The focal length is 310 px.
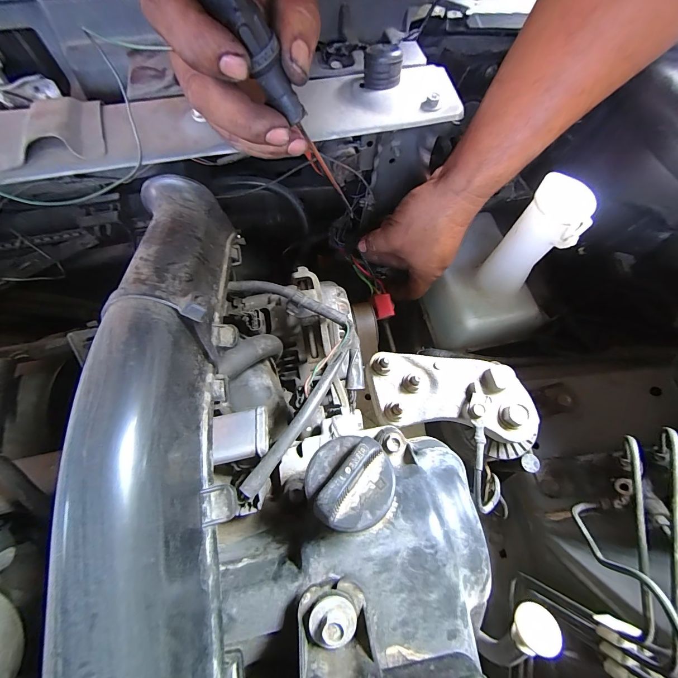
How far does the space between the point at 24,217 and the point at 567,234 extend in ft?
1.637

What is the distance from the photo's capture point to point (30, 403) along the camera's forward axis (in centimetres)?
22.8

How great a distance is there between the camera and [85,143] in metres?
0.234

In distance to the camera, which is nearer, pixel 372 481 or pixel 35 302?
pixel 372 481

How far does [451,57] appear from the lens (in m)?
0.310

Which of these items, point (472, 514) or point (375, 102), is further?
point (375, 102)

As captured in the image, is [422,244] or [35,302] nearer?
[422,244]

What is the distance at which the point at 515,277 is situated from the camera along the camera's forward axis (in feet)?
1.064

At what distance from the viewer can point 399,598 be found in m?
0.162

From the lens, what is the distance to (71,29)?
28.8 centimetres

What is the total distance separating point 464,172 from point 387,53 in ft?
0.347

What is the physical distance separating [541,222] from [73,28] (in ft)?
1.484

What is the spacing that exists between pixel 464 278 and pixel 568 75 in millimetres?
186

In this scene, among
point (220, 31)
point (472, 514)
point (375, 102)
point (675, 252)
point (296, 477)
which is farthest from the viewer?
point (675, 252)

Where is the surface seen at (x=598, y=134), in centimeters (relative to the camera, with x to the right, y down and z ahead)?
(21.9, -17.2, 26.5)

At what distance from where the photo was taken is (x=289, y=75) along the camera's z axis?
178mm

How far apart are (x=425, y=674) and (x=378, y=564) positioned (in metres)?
0.042

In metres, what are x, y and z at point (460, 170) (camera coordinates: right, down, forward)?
(0.102, -0.142, 0.264)

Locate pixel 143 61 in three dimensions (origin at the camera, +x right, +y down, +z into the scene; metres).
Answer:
(-0.174, -0.247, 0.280)

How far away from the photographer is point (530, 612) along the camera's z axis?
0.160 meters

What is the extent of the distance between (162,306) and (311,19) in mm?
177

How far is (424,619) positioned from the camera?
16.1 centimetres

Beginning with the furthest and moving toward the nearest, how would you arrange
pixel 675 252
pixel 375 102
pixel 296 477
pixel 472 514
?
pixel 675 252
pixel 375 102
pixel 296 477
pixel 472 514
